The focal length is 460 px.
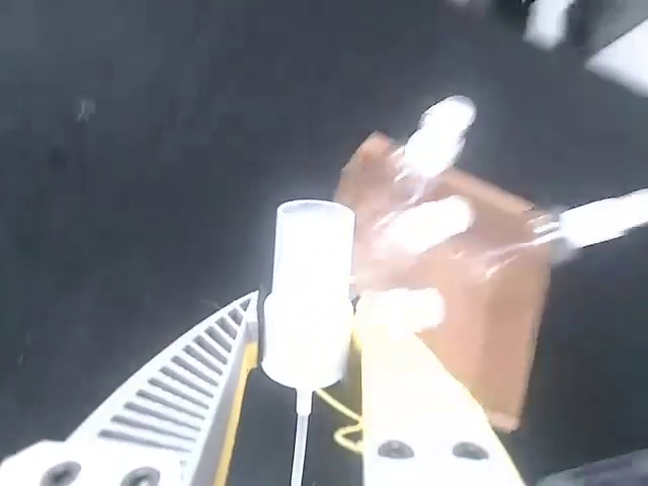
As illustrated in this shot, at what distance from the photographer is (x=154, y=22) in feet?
1.228

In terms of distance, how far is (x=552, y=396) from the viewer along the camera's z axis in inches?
14.24

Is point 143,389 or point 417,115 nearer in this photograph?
point 143,389

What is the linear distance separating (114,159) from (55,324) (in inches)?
4.78

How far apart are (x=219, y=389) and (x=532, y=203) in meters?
0.376

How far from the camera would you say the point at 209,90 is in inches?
14.54

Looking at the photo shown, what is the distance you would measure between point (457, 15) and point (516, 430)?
14.43 inches

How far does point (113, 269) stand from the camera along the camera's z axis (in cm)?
31.4

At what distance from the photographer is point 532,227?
1.242ft

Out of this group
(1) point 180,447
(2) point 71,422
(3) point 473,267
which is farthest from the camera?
(3) point 473,267

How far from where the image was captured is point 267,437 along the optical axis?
1.017 feet

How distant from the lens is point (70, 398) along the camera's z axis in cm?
29.1

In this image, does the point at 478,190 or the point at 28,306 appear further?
the point at 478,190

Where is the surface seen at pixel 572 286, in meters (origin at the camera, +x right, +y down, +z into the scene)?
(0.219, 0.041, 0.389)

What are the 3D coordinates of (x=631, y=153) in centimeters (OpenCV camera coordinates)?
(30.3, -7.9, 43.8)

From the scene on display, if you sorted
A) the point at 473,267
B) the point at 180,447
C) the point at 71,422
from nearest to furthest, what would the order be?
the point at 180,447, the point at 71,422, the point at 473,267

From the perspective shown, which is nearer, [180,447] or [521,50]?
[180,447]

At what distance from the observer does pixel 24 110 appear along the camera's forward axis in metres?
0.338

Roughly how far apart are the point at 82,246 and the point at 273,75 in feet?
0.657

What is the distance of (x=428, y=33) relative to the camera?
1.395 ft

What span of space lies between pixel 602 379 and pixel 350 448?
0.218 m

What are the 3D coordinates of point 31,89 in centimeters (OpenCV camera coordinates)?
(-20.8, -10.9, 34.3)

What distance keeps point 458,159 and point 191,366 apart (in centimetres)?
34.7
